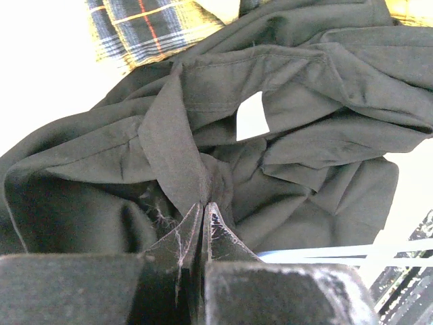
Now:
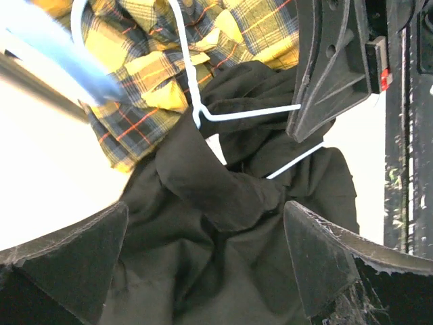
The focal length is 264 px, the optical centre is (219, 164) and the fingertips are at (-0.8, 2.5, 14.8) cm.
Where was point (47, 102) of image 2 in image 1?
out of view
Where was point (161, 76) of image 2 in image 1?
out of view
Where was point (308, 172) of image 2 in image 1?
[347, 184]
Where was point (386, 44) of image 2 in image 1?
out of view
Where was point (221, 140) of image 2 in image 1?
[263, 99]
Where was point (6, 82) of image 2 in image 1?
out of view
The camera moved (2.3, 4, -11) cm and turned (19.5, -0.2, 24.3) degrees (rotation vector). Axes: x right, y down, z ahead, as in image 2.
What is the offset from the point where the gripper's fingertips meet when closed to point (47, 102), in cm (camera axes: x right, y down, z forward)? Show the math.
Match in image 1: out of view, so can't triangulate
Depth by eye ≈ 29.1 cm
Right of the camera ≈ -19.3 cm
Down from the camera ≈ -7.0 cm
From the fingertips = (right, down, depth) - fingertips = (-19.3, -7.0, 29.1) - (-0.8, 2.5, 14.8) = (-18.5, -9.5, 14.3) cm
Would closing now pinch that exact spot? no
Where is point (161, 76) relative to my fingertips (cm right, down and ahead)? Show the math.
Match in image 1: out of view, so can't triangulate
Depth by eye ≈ 34.5 cm
Right of the camera ≈ -7.7 cm
Down from the camera ≈ -11.6 cm
From the fingertips = (right, down, depth) - fingertips = (-7.7, -11.6, 34.5) - (-0.8, 2.5, 14.8) = (-6.9, -14.1, 19.7) cm
Would closing now pinch that exact spot? no
